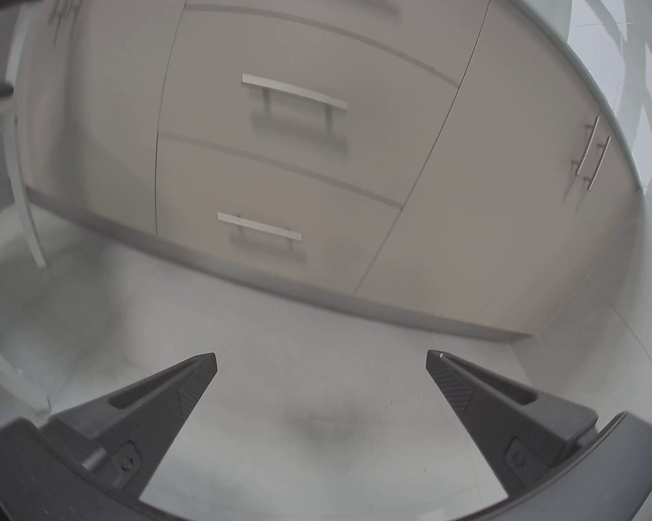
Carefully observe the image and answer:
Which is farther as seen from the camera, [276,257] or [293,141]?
[276,257]

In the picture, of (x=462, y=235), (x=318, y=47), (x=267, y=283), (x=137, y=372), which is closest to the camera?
(x=318, y=47)

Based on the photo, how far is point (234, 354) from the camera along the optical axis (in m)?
0.392

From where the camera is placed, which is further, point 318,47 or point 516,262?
point 516,262

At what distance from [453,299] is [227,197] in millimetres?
557

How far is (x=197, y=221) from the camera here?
38.3cm

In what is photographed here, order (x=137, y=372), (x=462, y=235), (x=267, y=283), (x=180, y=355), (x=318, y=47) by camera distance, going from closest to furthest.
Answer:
(x=318, y=47)
(x=137, y=372)
(x=180, y=355)
(x=462, y=235)
(x=267, y=283)

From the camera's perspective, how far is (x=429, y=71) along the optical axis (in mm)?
238

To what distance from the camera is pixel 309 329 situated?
1.692 ft

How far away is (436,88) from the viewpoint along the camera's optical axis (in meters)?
0.253

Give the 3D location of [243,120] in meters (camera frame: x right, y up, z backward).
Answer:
(-0.126, 0.214, -0.283)

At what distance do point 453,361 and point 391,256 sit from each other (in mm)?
357

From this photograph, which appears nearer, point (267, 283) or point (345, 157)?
point (345, 157)

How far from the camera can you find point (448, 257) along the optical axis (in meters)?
0.430

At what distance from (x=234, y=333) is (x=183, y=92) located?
461 mm

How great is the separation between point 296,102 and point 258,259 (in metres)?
0.298

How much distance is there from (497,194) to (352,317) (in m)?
0.456

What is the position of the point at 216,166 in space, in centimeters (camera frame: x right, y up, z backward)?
(-18.6, 15.7, -32.3)

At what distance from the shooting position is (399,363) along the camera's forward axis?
0.517 metres

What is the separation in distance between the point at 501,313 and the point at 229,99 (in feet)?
2.735

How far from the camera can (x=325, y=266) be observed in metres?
0.443

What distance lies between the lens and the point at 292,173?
1.100ft

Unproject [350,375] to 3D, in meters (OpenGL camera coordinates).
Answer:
(0.054, -0.251, -0.448)
